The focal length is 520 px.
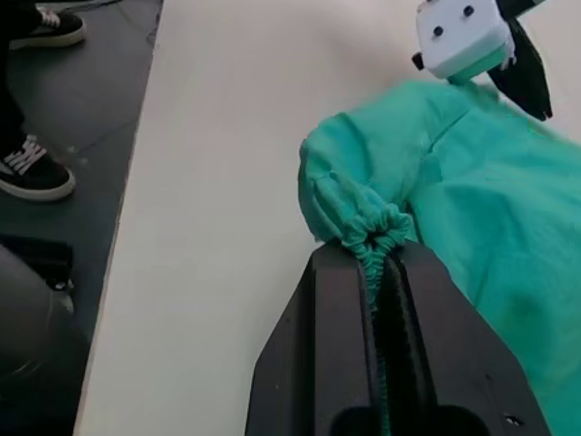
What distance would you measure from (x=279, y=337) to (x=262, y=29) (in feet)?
1.080

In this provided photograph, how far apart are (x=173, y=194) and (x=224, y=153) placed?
1.62 inches

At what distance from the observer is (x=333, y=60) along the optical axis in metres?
0.364

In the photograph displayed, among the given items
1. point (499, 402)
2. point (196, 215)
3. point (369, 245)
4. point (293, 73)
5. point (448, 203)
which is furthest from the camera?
point (293, 73)

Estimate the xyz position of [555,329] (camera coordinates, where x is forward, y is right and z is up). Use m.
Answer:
(0.120, 0.063, -0.026)

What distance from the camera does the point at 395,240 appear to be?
0.295ft

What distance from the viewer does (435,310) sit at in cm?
7.2

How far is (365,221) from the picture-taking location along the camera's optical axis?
0.294ft

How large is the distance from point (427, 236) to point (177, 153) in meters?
0.185

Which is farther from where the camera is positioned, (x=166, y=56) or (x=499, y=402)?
(x=166, y=56)

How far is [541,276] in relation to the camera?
12.1cm

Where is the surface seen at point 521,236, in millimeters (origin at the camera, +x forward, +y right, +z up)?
(124, 57, -5)

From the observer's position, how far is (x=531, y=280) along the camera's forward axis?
0.120m

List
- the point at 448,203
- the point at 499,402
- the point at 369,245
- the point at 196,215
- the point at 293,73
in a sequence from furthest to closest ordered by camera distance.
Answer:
1. the point at 293,73
2. the point at 196,215
3. the point at 448,203
4. the point at 369,245
5. the point at 499,402

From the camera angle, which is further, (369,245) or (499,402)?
(369,245)

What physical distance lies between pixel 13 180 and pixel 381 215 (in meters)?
1.112

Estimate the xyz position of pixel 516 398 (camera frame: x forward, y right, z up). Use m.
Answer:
(0.062, 0.028, -0.022)

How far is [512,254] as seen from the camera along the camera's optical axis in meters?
0.122

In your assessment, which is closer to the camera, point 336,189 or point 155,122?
point 336,189

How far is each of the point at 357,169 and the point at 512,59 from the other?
0.240m

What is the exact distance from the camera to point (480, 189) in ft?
0.407

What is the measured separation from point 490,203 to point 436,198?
0.013 metres

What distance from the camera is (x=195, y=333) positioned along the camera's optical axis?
0.220 metres
